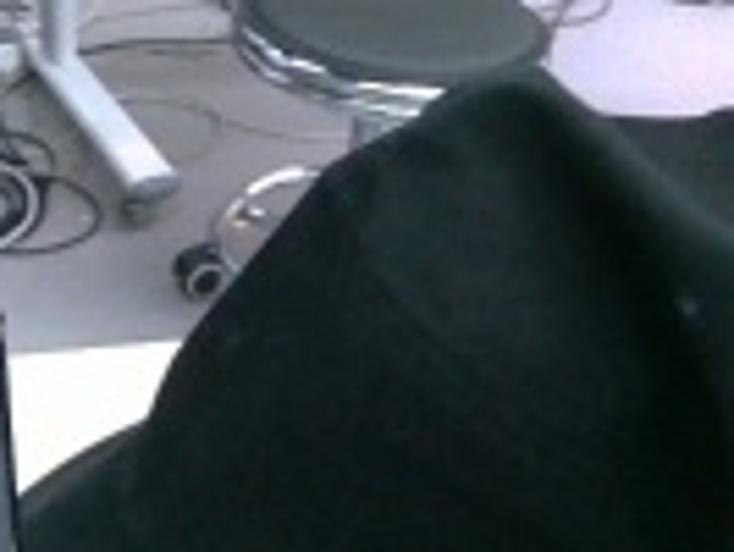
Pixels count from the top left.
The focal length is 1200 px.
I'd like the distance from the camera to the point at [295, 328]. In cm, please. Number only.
22.4

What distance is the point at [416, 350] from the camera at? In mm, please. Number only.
212

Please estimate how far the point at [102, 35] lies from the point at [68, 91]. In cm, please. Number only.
34.0

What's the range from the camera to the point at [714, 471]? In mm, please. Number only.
190

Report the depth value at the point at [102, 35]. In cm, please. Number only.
211.4

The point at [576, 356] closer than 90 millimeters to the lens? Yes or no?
No.

